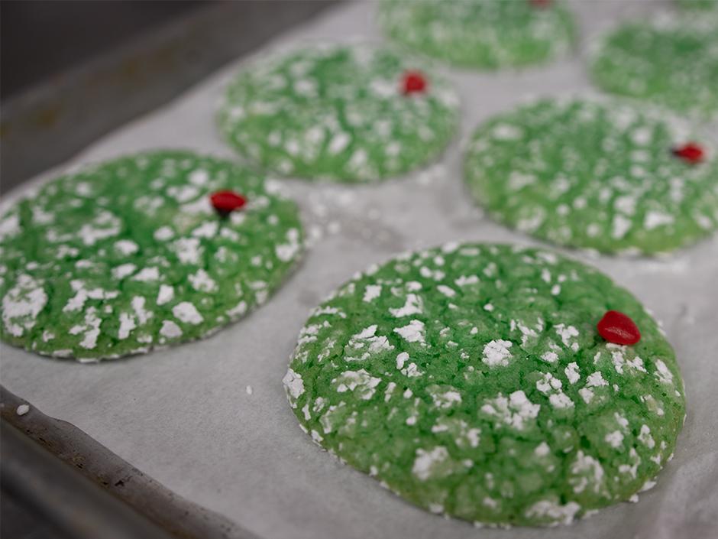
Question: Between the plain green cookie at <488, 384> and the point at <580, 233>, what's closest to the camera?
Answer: The plain green cookie at <488, 384>

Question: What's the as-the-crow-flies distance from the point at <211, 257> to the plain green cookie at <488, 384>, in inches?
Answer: About 2.6 in

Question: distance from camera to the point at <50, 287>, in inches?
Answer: About 8.0 in

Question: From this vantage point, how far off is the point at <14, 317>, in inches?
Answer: About 7.8 in

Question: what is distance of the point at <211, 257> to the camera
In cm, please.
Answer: About 21.2 cm

